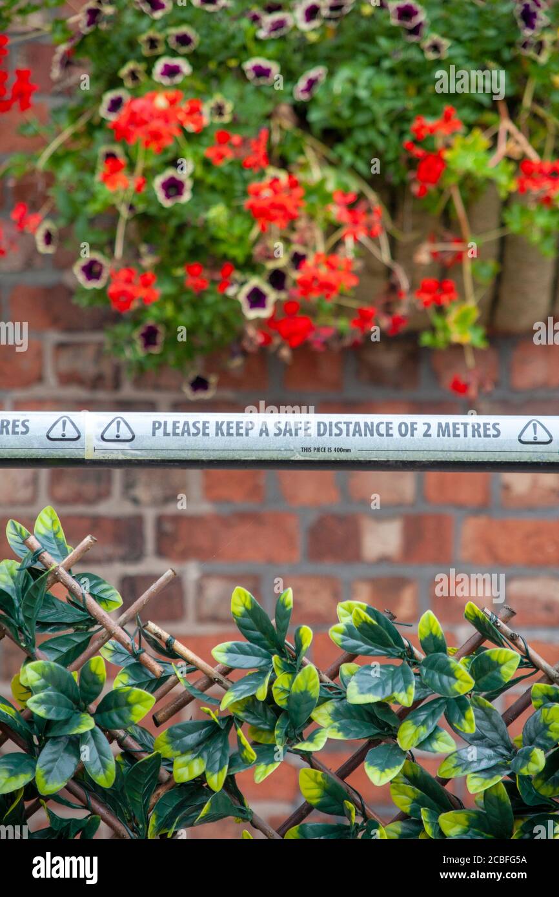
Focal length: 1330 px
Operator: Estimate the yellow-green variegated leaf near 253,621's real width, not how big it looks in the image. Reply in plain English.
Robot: About 1.0 inches across.
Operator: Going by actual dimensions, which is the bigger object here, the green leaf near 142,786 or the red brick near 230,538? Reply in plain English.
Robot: The red brick, at its longest.
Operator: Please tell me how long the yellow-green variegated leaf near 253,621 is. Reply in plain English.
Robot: I make the yellow-green variegated leaf near 253,621 about 2.4 inches.
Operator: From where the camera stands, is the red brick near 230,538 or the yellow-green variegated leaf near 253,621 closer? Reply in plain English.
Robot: the yellow-green variegated leaf
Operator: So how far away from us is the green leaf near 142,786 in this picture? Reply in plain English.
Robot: 42.7 inches, roughly.
